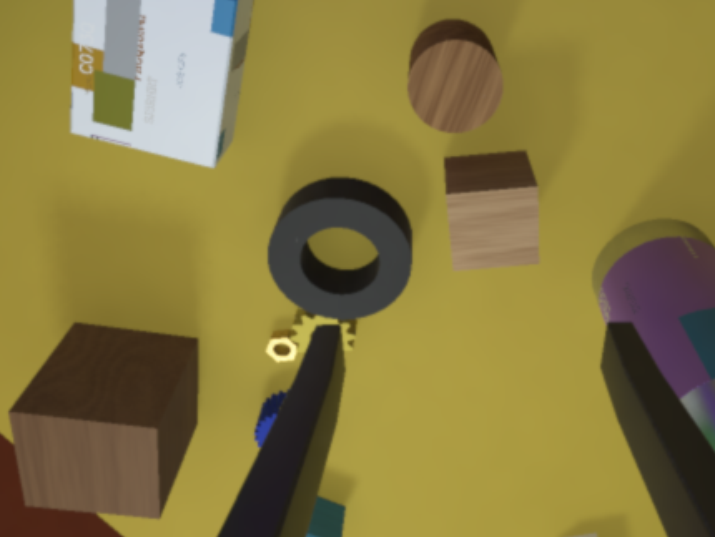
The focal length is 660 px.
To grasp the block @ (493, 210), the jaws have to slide right.
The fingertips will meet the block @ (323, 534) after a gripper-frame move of 6.9 cm left, 19.6 cm down and 8.3 cm forward.
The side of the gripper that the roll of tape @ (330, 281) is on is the left.
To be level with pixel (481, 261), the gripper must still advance 7.4 cm.
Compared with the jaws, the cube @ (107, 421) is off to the left.
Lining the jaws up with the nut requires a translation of 8.3 cm left and 8.9 cm down.
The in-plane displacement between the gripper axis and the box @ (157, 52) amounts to 10.0 cm left and 5.7 cm up.
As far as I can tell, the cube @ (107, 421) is 25.9 cm from the camera.
